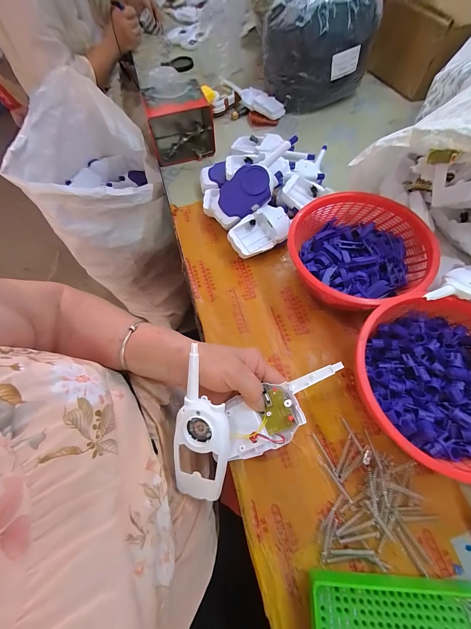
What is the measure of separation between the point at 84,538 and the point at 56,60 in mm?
1008

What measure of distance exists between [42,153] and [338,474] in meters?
0.864

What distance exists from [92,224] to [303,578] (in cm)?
65.7

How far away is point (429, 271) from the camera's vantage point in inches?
12.25

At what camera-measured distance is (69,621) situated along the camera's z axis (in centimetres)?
14.5

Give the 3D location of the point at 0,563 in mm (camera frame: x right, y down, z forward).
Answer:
(-129, 137, 143)

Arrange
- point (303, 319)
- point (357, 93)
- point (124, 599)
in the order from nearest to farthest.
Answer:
1. point (124, 599)
2. point (303, 319)
3. point (357, 93)

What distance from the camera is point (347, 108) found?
0.615 m

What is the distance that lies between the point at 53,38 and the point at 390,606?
47.19 inches

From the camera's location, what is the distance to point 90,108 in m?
0.588

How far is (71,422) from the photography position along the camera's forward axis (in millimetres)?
198

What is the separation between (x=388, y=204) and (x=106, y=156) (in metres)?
0.713

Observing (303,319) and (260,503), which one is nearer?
(260,503)

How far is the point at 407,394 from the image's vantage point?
0.967 feet

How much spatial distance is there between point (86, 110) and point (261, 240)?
0.542m

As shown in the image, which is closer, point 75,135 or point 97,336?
point 97,336

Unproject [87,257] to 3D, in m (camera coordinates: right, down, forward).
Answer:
(-0.371, -0.142, 0.651)

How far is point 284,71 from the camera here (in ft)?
1.819

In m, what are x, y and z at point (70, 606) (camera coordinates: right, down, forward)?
(-0.094, 0.167, 0.149)

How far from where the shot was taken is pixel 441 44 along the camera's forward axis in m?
0.527

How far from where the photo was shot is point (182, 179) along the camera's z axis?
0.530 meters

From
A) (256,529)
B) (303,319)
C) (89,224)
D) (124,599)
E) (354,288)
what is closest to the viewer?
(124,599)
